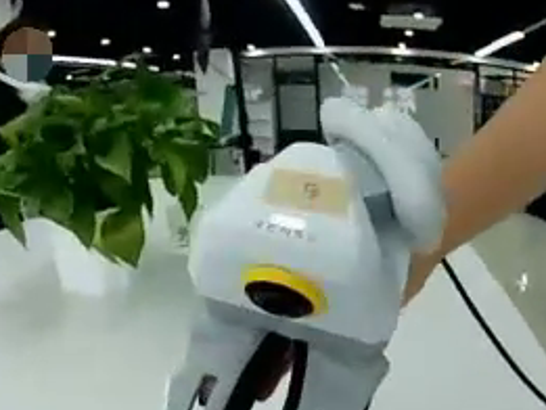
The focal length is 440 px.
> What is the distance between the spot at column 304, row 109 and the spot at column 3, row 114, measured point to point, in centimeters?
490
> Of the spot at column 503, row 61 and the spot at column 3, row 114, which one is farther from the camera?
spot at column 503, row 61
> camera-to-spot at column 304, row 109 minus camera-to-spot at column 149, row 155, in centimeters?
535
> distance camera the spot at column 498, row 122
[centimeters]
23
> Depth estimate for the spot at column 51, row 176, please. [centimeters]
49
